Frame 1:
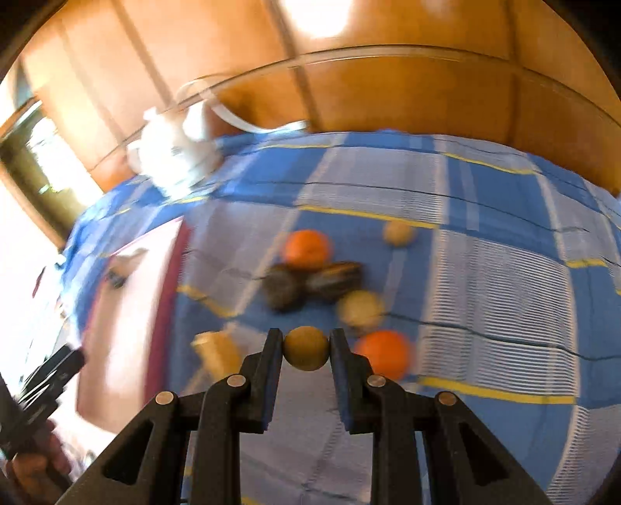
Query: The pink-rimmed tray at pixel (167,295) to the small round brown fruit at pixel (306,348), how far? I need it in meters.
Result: 0.209m
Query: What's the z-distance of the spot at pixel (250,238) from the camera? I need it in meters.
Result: 0.281m
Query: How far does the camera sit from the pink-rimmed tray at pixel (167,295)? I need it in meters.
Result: 0.243m
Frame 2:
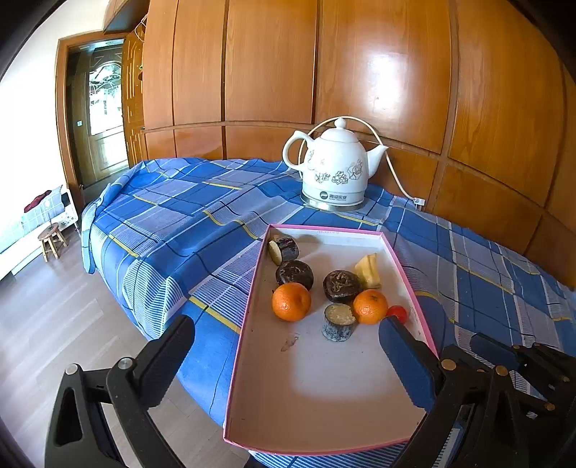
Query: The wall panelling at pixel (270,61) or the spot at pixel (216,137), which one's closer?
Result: The wall panelling at pixel (270,61)
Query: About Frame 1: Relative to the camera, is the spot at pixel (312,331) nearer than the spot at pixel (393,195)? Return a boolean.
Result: True
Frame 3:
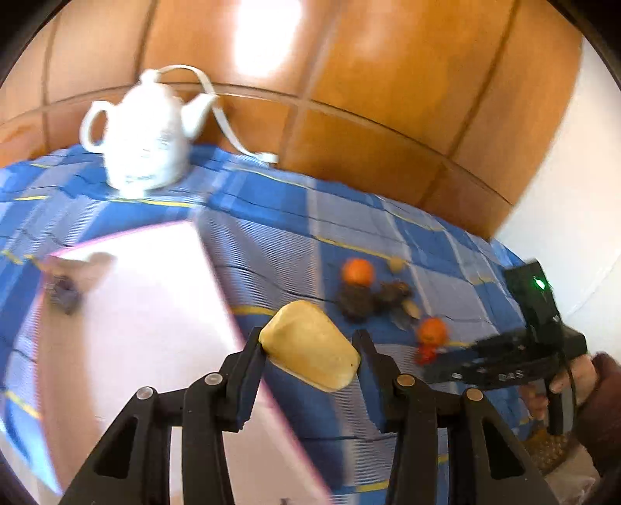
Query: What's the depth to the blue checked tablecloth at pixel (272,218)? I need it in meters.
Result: 0.344m
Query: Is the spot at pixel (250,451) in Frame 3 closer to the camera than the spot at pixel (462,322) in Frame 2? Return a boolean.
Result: True
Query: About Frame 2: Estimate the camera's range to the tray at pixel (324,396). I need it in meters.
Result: 0.165m
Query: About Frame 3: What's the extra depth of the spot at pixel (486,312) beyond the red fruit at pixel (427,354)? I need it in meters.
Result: 0.122m
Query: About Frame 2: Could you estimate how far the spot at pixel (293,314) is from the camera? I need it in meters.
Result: 0.215m
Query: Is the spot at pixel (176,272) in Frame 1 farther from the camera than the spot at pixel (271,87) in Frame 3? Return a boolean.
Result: False
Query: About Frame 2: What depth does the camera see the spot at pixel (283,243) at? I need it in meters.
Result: 0.296m
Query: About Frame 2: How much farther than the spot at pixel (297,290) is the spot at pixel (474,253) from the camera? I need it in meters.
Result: 0.139m
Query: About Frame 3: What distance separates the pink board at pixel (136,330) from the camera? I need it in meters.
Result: 0.169m
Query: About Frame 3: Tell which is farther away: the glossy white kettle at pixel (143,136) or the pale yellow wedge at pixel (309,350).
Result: The glossy white kettle
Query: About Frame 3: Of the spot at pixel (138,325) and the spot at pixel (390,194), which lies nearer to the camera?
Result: The spot at pixel (138,325)
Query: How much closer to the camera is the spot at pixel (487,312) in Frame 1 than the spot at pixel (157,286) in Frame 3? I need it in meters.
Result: 0.048m
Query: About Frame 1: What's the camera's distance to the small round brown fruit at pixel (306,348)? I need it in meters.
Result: 0.110m
